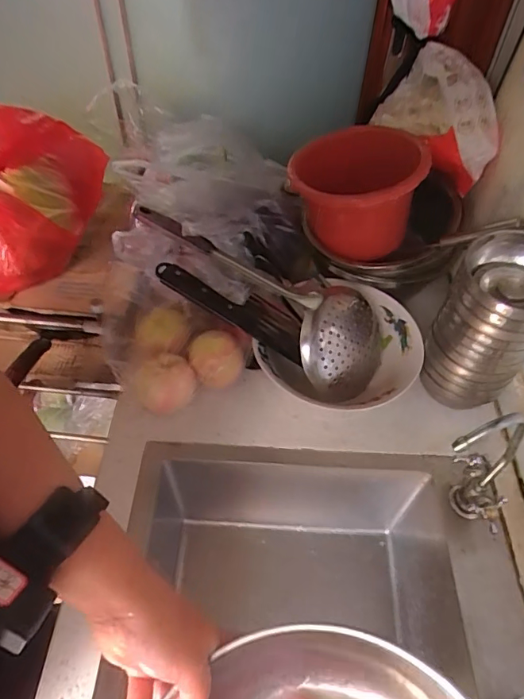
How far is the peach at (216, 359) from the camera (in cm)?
65.8
